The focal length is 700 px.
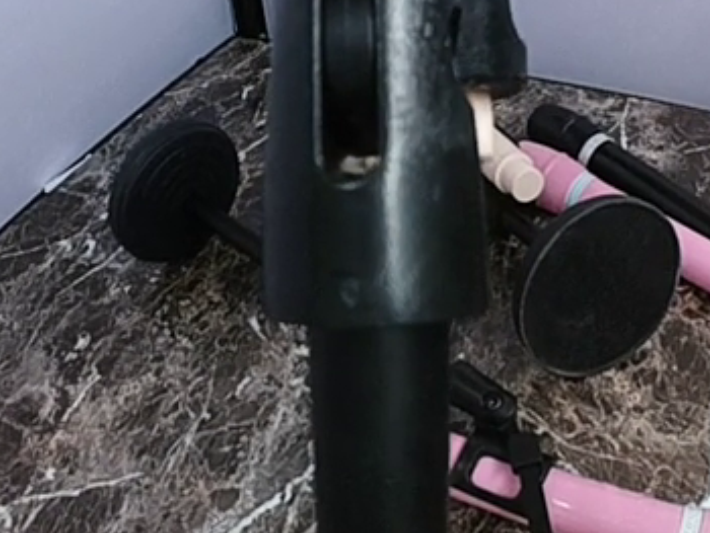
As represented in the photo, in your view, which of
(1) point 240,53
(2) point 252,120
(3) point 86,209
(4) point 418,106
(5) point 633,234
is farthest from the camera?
(1) point 240,53

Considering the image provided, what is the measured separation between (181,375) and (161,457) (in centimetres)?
6.3

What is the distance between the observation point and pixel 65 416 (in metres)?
0.426

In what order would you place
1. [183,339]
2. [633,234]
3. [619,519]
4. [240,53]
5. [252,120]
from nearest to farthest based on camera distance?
[619,519] → [633,234] → [183,339] → [252,120] → [240,53]

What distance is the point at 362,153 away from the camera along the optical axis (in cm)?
6.4

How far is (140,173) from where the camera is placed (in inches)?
17.69

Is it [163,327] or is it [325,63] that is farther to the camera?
[163,327]

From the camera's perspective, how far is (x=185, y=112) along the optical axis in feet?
2.269

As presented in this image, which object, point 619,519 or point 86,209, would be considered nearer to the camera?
point 619,519

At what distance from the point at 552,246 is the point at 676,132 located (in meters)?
0.312

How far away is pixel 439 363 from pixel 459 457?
11.49 inches

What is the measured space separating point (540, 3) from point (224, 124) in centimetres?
35.6

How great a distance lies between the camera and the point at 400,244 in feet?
0.207

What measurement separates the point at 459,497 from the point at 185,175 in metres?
0.284

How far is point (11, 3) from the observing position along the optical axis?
1.803ft

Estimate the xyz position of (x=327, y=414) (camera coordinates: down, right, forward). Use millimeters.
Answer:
(15, -3, 70)

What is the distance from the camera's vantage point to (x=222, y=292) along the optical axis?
49.8cm

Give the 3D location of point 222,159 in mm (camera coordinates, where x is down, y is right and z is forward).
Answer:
(-78, -97, 497)

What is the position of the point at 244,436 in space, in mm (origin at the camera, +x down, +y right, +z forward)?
(102, -66, 407)

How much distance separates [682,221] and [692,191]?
0.076 meters

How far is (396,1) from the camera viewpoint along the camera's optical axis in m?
0.061

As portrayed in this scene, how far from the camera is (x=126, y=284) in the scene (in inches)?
20.20

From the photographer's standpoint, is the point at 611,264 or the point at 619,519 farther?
the point at 611,264
